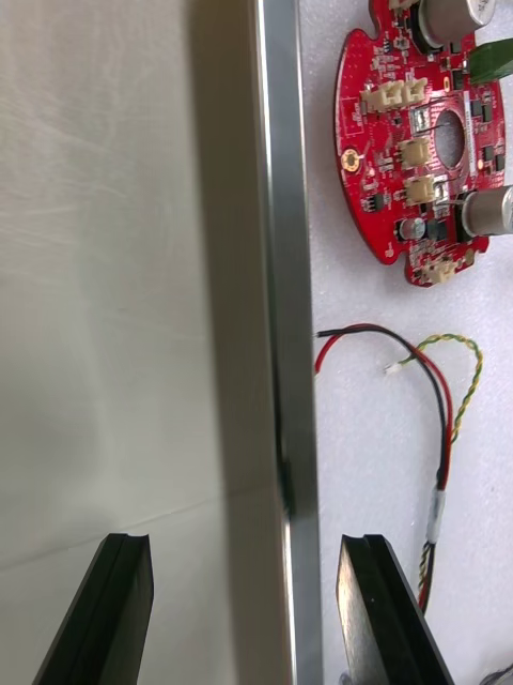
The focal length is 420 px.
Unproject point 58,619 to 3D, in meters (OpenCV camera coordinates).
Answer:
(-0.058, 0.084, 0.127)

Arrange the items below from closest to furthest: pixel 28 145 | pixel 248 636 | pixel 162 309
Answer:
pixel 28 145 < pixel 162 309 < pixel 248 636

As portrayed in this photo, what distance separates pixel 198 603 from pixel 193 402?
0.074 meters

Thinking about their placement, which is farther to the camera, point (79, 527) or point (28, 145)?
point (79, 527)

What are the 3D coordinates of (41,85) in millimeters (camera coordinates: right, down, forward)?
(-51, -63, 102)

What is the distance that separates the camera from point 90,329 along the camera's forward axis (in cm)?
11.7

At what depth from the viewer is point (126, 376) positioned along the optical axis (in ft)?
0.404

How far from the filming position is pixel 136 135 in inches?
4.47

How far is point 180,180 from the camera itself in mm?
120

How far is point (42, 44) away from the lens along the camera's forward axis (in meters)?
0.101

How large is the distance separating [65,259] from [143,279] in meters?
0.021

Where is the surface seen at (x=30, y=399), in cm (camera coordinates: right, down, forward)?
(-5.8, 1.6, 11.3)

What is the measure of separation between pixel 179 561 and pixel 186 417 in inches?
1.99

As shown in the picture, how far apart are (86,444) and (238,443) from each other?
0.161 ft

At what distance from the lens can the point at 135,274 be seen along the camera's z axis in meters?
0.119

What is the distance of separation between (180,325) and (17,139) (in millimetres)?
63

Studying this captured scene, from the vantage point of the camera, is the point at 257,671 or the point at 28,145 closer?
the point at 28,145

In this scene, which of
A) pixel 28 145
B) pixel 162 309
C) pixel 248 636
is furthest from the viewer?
pixel 248 636

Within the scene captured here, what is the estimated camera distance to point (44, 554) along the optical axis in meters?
0.121

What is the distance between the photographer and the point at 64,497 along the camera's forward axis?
121 mm

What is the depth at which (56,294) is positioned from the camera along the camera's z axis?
0.366ft

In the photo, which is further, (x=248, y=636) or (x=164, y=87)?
(x=248, y=636)
